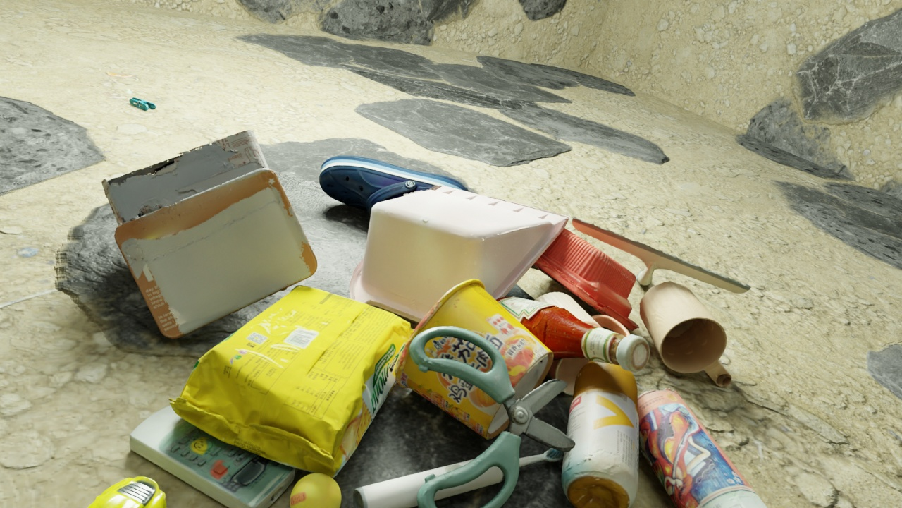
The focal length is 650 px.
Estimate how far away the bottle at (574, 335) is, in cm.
68.9
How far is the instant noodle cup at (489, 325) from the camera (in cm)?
65.9
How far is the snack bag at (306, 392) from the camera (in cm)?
62.9
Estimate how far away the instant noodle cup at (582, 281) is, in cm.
90.9
